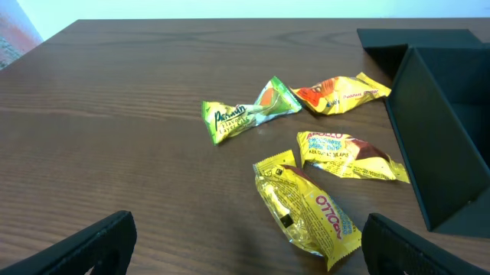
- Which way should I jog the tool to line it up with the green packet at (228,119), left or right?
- left
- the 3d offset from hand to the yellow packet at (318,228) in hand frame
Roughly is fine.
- 59 millimeters right, 81 millimeters down and 76 millimeters forward
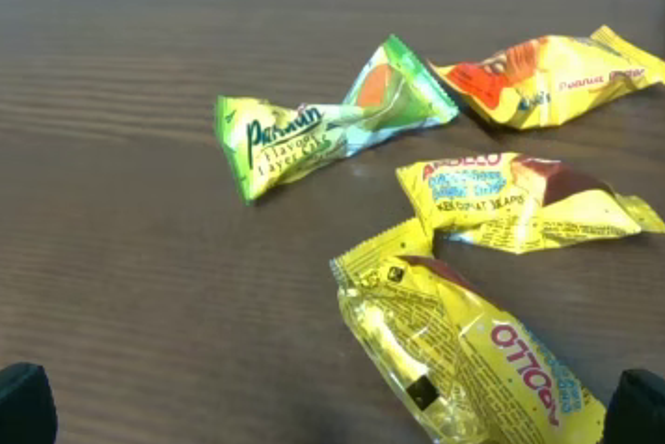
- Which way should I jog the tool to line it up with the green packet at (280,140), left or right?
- left
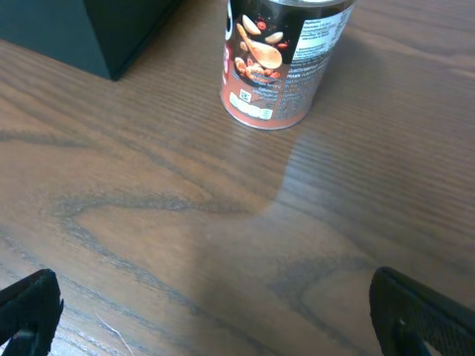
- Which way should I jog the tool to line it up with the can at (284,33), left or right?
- right
